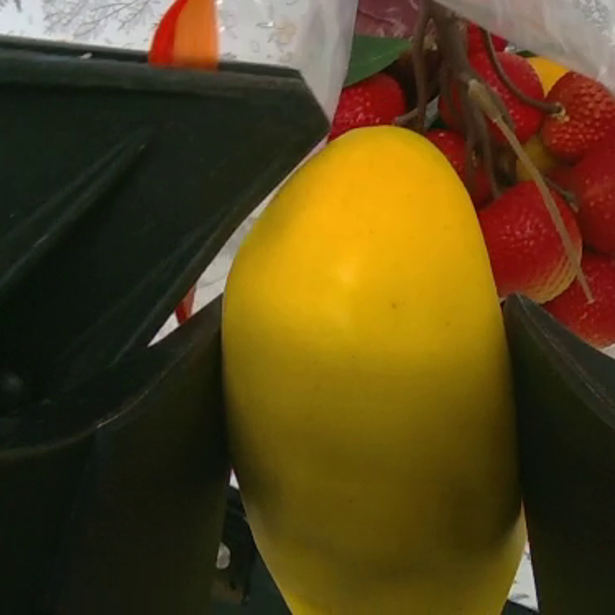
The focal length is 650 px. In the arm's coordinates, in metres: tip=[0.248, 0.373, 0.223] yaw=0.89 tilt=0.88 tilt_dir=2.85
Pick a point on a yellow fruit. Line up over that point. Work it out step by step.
Yellow fruit: at (369, 397)
Spot straight below the gripper: (379, 310)
Error right in the image ≈ 0.019 m
Error up in the image ≈ -0.004 m
Image right, in the arm's axes = (cos(yaw), sin(yaw)) = (cos(0.89), sin(0.89)) = (0.629, 0.777)
Image up, in the arm's axes = (-sin(yaw), cos(yaw)) = (-0.777, 0.629)
Move = error right × image right + error up × image up = 0.019 × (0.629, 0.777) + (-0.004) × (-0.777, 0.629) = (0.015, 0.012) m
Target = tip + move = (0.248, 0.373) + (0.015, 0.012) = (0.263, 0.385) m
Distance to move = √(0.015² + 0.012²) = 0.019 m
Lined up to begin with (within 0.02 m)? 0.019 < 0.02, so yes
